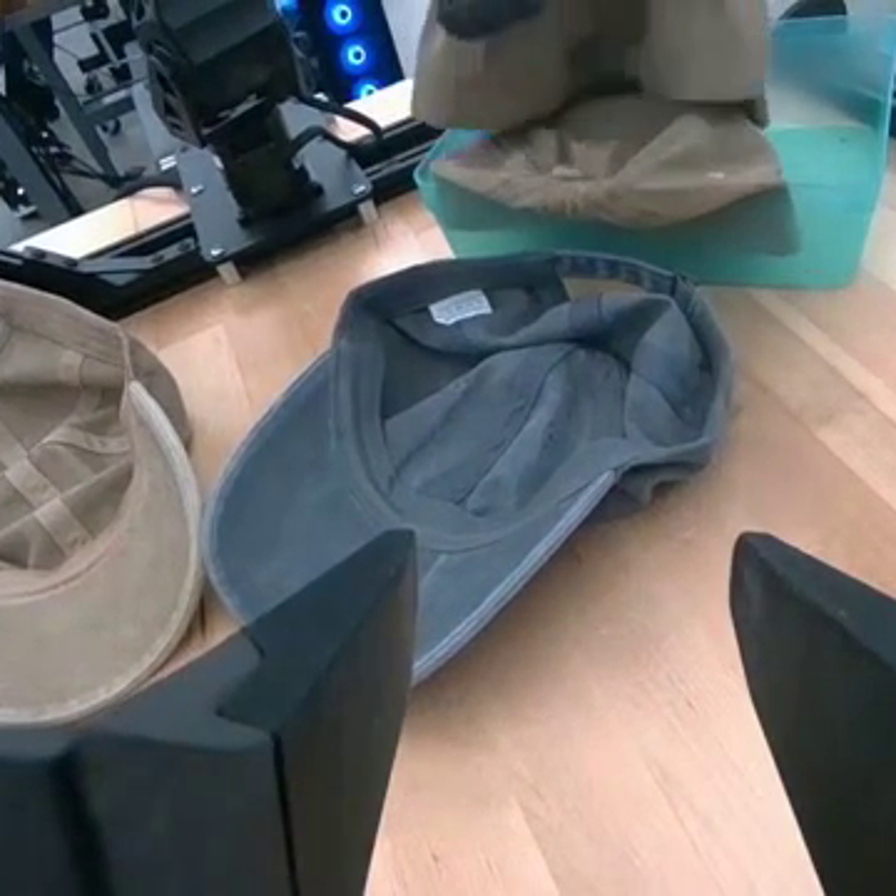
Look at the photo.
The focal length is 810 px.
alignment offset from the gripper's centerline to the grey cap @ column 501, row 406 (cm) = left 1.3 / down 6.9
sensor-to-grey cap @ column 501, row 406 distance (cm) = 40.5
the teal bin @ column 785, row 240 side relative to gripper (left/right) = right
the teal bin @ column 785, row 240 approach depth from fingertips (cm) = 33.4
